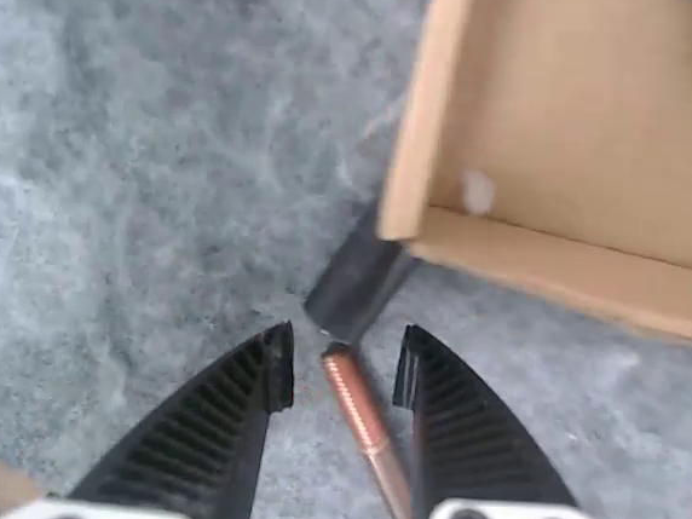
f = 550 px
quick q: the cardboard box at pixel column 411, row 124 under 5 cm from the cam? no
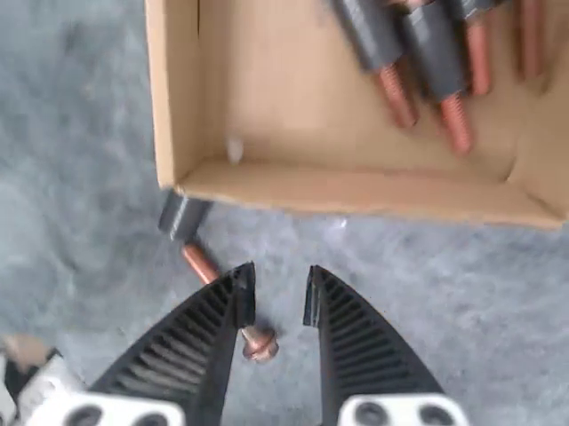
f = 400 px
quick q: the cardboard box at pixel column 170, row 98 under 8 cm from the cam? no
